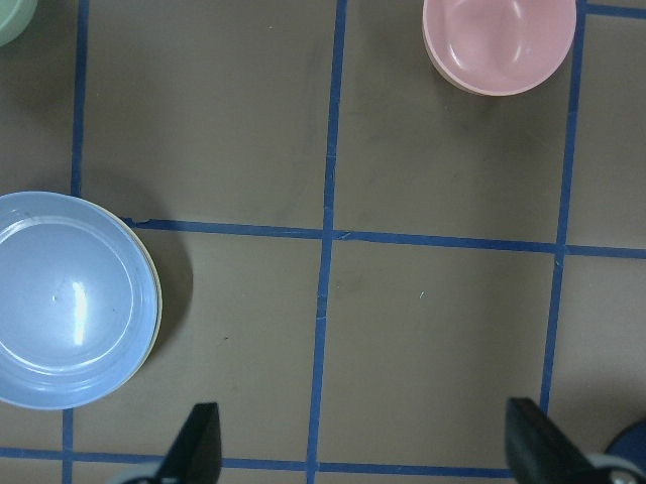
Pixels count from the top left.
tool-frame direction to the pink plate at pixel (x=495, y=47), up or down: up
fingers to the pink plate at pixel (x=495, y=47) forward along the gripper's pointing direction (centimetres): 32.3
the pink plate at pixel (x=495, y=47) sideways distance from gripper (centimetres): right by 15.3
